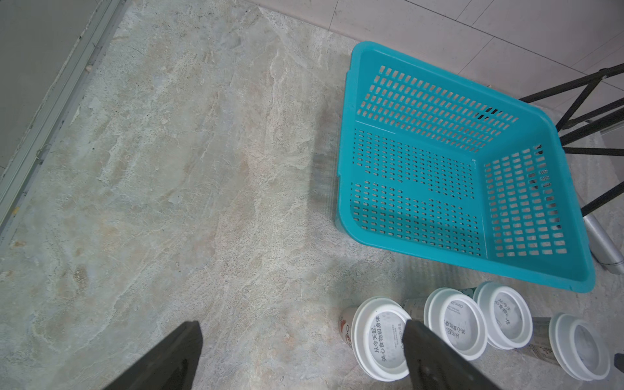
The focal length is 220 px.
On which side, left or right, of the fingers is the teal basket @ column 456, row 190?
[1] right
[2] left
1
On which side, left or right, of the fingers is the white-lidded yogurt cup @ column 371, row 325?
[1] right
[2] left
1
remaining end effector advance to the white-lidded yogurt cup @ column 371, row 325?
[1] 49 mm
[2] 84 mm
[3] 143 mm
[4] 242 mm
2
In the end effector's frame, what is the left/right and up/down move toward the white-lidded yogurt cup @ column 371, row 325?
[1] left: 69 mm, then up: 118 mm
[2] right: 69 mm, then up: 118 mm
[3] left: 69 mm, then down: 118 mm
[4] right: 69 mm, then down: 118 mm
4
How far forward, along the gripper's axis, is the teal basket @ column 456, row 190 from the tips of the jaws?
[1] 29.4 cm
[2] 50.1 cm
1
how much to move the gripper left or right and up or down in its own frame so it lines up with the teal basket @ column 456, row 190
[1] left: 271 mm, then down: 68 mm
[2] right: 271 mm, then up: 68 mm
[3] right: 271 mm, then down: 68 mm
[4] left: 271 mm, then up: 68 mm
3
